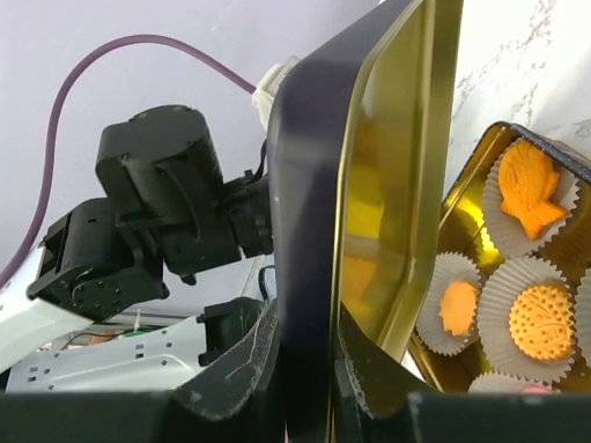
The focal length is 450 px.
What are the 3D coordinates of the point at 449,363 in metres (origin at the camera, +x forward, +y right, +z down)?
(0.324, 0.114, 0.105)

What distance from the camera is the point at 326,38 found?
0.633m

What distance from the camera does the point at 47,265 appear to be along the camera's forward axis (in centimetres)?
32.8

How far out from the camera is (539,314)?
26.9 centimetres

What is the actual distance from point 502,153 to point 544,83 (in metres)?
0.063

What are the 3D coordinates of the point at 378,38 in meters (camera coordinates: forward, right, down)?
(0.099, 0.018, -0.039)

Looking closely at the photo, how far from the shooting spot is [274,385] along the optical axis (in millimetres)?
86

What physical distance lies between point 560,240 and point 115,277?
0.288 m

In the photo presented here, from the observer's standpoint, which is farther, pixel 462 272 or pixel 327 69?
pixel 462 272

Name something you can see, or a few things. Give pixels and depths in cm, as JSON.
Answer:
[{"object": "fish cookie", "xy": [525, 187], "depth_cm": 28.9}, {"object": "lid", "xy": [316, 139], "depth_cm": 8.2}]

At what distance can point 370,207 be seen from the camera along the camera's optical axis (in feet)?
0.666

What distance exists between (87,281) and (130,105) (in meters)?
0.384

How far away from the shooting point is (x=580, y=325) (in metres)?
0.250

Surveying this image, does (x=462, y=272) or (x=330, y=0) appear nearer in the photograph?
(x=462, y=272)

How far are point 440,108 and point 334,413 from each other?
17.2 centimetres

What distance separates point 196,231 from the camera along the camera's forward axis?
310 mm

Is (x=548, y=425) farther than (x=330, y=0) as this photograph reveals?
No

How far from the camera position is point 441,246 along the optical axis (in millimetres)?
354
